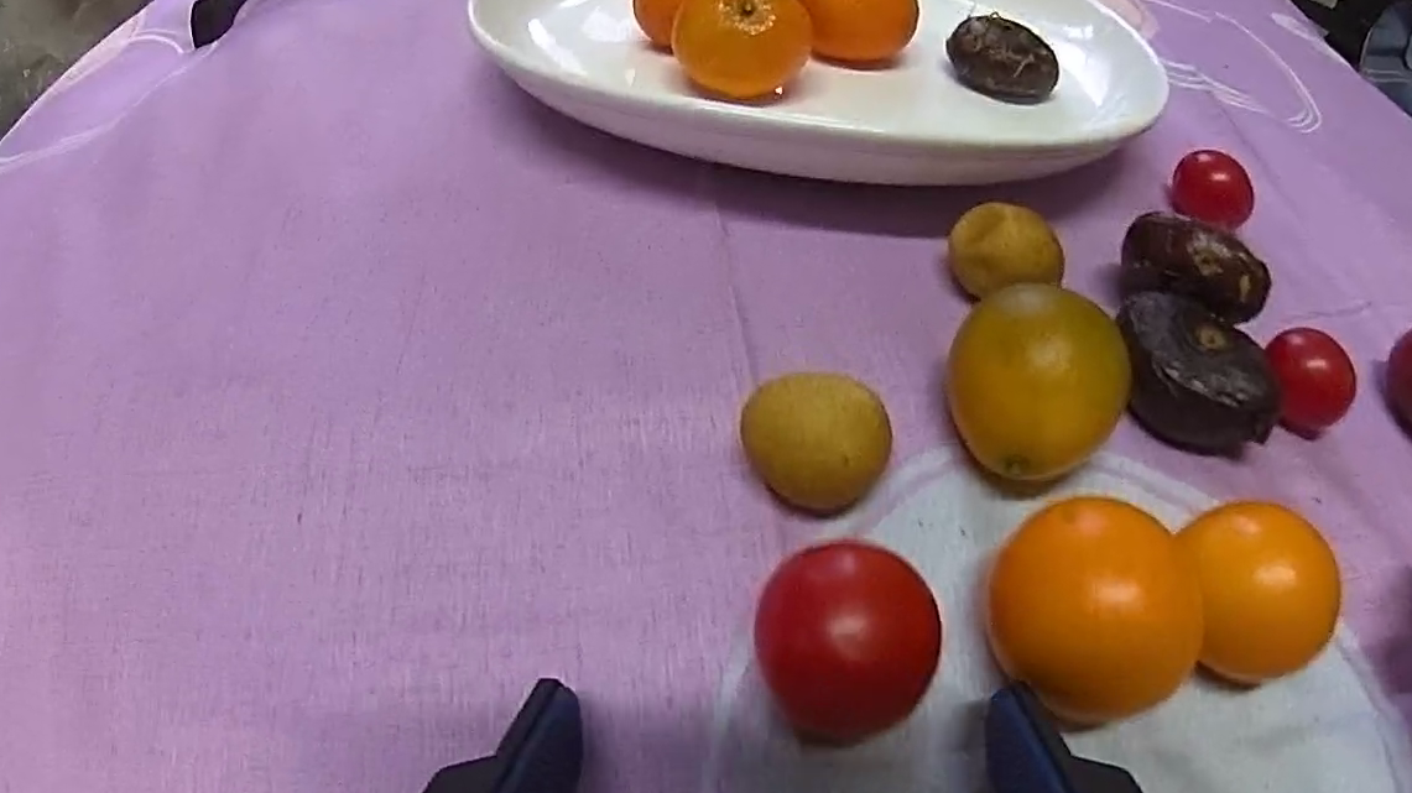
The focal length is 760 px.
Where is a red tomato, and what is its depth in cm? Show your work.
Pixel: (847, 637)
Edges: (805, 548), (890, 726)
Size in pixels = sqrt((890 - 805)^2 + (726 - 548)^2) = 197 px
Actual size: about 3.0 cm
Depth = focal length * actual size / size in pixels = 760 * 3.0 / 197 = 11.6 cm
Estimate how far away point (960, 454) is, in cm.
15.6
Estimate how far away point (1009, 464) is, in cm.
14.1
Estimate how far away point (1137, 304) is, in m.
0.165
